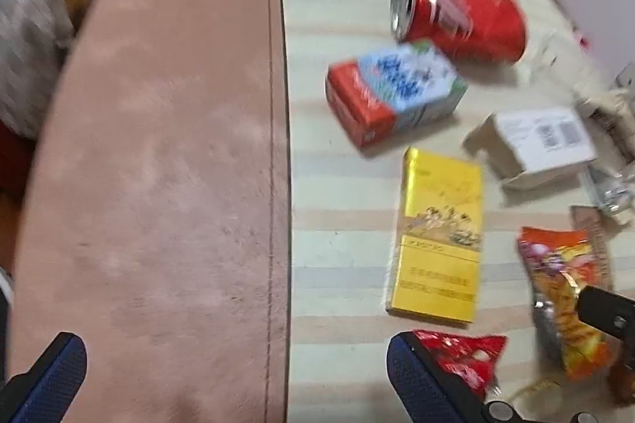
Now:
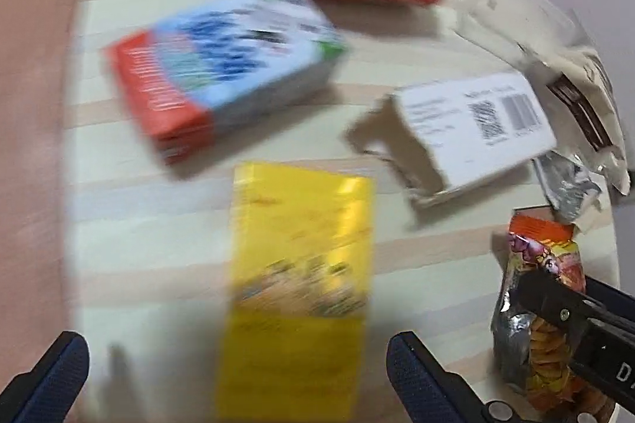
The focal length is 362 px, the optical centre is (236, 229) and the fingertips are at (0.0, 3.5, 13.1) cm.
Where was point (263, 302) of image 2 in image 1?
[421, 231]
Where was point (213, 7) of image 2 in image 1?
[391, 53]
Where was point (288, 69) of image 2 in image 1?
[434, 96]
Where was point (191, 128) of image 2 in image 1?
[384, 124]
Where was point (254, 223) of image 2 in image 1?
[416, 184]
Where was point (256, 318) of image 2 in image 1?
[417, 240]
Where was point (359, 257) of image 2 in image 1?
[475, 212]
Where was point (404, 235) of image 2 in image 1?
[499, 209]
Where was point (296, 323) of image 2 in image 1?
[441, 246]
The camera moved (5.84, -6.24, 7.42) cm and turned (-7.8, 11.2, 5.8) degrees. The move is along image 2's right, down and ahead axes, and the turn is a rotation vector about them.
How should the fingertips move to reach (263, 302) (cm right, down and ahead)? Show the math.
In image 1: (421, 231)
Lens distortion: significant, but it mostly cancels in the depth
Without the rotation = (421, 231) rotated by (7.8, -11.2, -5.8) degrees = (337, 169)
Disparity in y = 169 - 302 = -133 px
Pixels from centre = 169 - 229 = -60 px
Depth = (focal length * move down - pixels from centre * move ahead) / disparity = (362 * (-6.24) - (-60) * 7.42) / (-133) = (-2258.88 - (-445.2)) / (-133) = -1813.68 / (-133) = 13.6 cm
Right of the camera = (x - centre x) * depth / focal length = (263 - 236) * 13.6 / 362 = 1.0 cm
Down from the camera = (y - centre y) * depth / focal length = (302 - 229) * 13.6 / 362 = 2.7 cm
From the fingertips = (right, down, depth) - fingertips = (1.0, 2.7, 13.6) - (0.0, 3.5, 13.1) = (1.0, -0.8, 0.5) cm
Between the fingers? maybe
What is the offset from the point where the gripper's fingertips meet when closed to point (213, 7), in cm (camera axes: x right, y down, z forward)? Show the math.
In image 1: (391, 53)
Lens distortion: too large to triangulate
Estimated depth: about 12.7 cm
Right of the camera: about -1.0 cm
Down from the camera: about -9.0 cm
From the fingertips = (right, down, depth) - fingertips = (-1.0, -9.0, 12.7) - (0.0, 3.5, 13.1) = (-1.0, -12.5, -0.4) cm
Between the fingers? no
